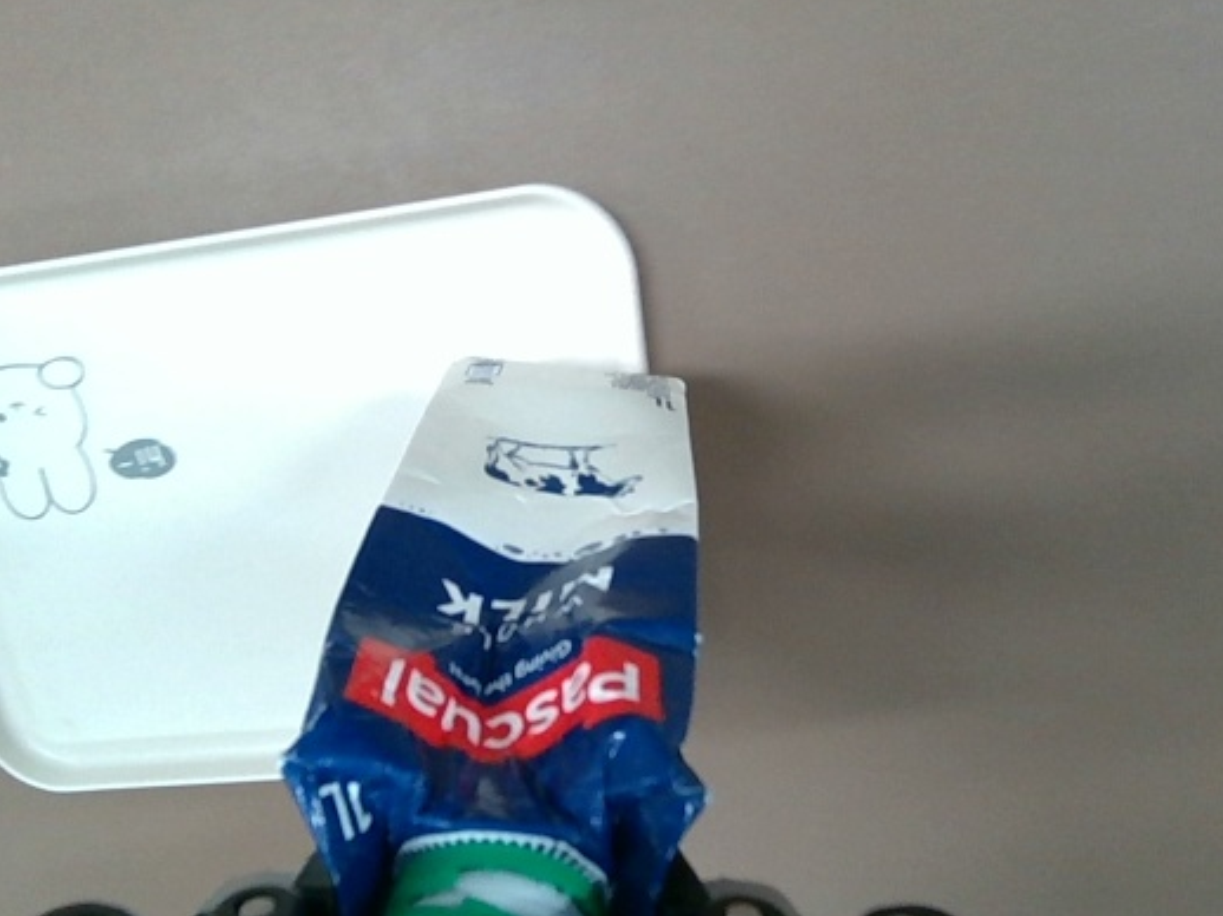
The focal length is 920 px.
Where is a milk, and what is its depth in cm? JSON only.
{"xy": [520, 671], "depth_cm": 14.8}
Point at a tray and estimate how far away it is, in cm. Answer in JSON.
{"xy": [237, 527], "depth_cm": 36.8}
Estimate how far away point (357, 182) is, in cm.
32.7
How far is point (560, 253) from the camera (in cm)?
32.0
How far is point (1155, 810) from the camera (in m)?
0.367
